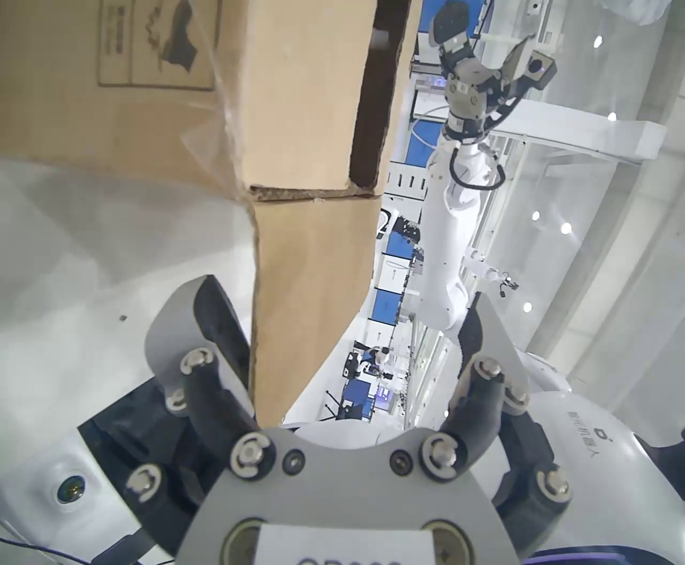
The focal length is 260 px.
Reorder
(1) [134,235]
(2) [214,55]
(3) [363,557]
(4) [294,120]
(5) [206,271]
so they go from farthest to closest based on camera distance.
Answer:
(5) [206,271], (1) [134,235], (4) [294,120], (2) [214,55], (3) [363,557]

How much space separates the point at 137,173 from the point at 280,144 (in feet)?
0.160

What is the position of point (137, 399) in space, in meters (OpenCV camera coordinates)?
(-0.208, 0.115, 0.240)

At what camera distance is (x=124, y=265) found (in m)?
0.199

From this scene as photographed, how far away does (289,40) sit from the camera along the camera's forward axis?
0.248 feet

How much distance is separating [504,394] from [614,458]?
403 millimetres

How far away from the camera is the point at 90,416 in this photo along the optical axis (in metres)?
0.199

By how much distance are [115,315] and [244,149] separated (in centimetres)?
21.7

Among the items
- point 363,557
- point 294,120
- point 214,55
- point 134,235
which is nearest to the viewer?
point 363,557

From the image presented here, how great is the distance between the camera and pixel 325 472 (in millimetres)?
55

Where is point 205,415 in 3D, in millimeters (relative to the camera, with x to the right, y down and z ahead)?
(-39, 36, 67)

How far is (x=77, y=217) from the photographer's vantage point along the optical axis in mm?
158

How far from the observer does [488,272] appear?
2006mm

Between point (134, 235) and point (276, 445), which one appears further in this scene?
point (134, 235)

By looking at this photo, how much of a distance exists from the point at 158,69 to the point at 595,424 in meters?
0.561

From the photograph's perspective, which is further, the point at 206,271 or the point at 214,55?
the point at 206,271

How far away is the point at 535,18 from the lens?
349.4 centimetres

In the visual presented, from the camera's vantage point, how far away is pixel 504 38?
383.7 centimetres

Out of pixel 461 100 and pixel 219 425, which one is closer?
pixel 219 425

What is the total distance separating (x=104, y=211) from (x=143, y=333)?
0.379 ft

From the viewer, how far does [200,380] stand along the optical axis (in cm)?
7.4

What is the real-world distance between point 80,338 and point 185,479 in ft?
0.629

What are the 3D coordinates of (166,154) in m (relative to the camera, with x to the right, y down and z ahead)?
(-0.057, -0.040, 0.076)
